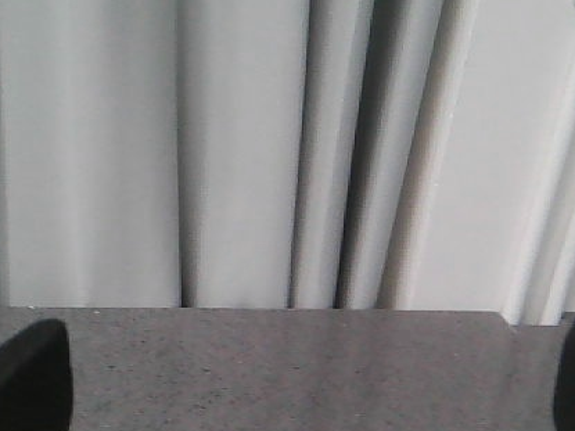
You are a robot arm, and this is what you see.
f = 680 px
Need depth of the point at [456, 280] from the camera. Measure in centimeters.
74.6 centimeters
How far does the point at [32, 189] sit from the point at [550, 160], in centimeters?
51.3 centimeters
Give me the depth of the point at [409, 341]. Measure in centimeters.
69.3 centimeters
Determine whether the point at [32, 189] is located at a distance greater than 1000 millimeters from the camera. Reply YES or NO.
NO
